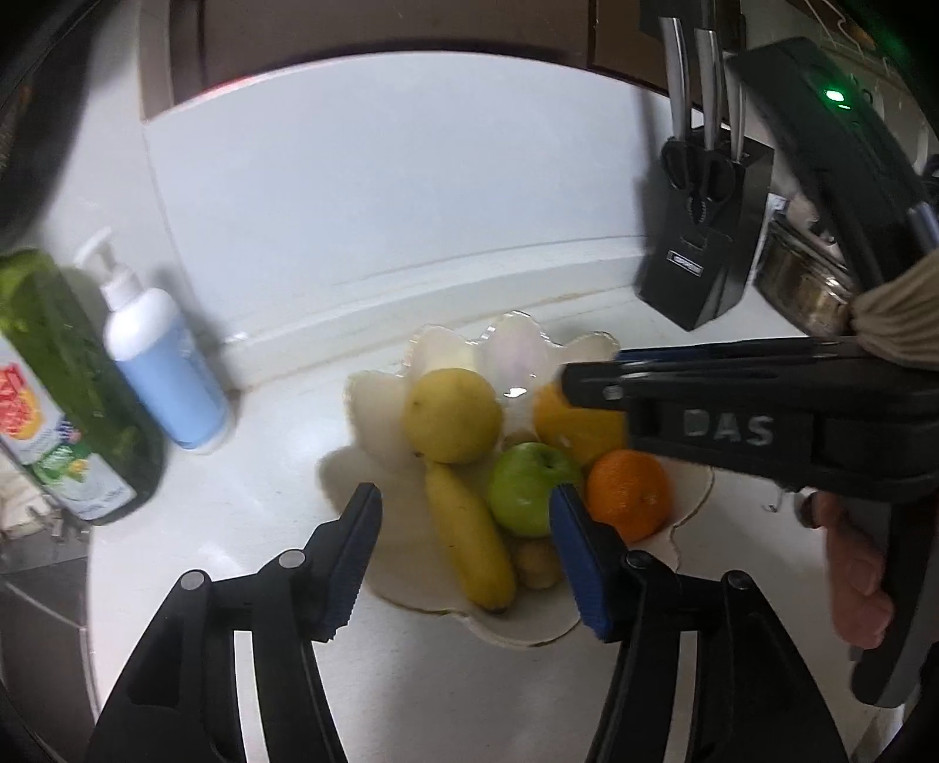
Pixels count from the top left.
**In relation to the fruit bowl at <412, 573>, is the black knife block at <696, 274> right or left in the image?**
right

**Using the small yellow fruit at <451, 422> as the anchor, which vertical direction in the image is the fruit bowl at <412, 573>? Answer up or down.**
down

**In comparison with the black knife block at <696, 274>, is the small yellow fruit at <451, 422> positioned left or right in the photo?**
left

**The black knife block at <696, 274> is the goal: which vertical direction on screen gets the fruit bowl at <412, 573> there?**
up

**To be at the fruit bowl at <412, 573>, must the black knife block at <696, 274> go farther from the camera or closer to it?**
closer

**is a 77mm opening between the fingers wide enough for the small yellow fruit at <451, 422>?**
Yep.

**depth check: moving the black knife block at <696, 274> to the small yellow fruit at <451, 422>, does it go closer to the camera or farther from it?**
closer

